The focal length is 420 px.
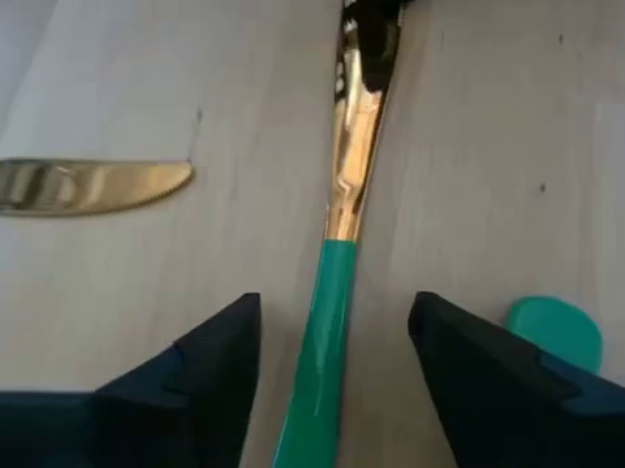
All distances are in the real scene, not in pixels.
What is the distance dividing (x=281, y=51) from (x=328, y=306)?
6.4cm

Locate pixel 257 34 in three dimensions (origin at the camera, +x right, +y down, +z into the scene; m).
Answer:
(-0.014, -0.051, 0.107)

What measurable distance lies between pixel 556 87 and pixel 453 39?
0.081ft

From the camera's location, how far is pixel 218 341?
0.075m

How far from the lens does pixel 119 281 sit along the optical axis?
0.101 m

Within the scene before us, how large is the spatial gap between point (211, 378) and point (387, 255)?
0.149ft

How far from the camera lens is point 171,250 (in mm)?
99

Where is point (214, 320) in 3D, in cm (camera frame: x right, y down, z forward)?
(-2.0, 1.8, 8.5)

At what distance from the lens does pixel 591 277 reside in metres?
0.085

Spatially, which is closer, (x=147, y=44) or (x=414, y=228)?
(x=414, y=228)

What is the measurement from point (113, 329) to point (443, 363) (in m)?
0.076

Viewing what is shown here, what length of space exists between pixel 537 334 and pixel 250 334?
0.183 ft

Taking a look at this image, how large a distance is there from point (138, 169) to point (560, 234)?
0.319 feet

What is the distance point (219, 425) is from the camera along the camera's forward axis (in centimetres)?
6.9

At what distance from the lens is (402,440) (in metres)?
0.085

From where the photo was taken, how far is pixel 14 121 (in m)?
0.117

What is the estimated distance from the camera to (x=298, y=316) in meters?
0.092

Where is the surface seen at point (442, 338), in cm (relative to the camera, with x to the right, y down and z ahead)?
(2.6, 2.1, 8.7)

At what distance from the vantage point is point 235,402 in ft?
0.257
